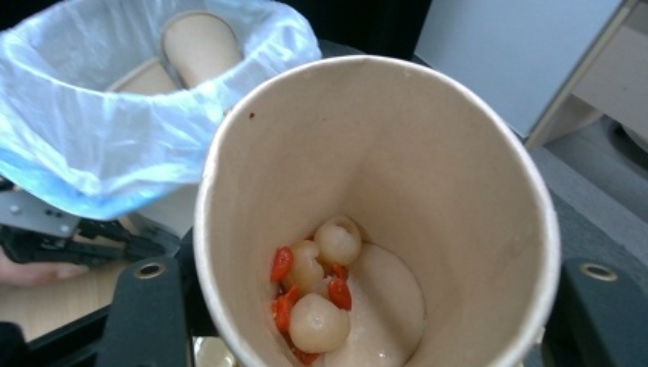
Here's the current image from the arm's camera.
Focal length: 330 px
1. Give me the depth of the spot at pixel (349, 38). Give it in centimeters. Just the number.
168.4
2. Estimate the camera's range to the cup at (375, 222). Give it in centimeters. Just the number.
15.7
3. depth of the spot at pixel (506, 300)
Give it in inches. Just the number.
2.8
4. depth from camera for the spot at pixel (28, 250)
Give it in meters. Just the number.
0.286
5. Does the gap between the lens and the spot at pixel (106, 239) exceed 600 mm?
no
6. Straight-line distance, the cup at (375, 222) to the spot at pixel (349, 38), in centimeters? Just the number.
170.9
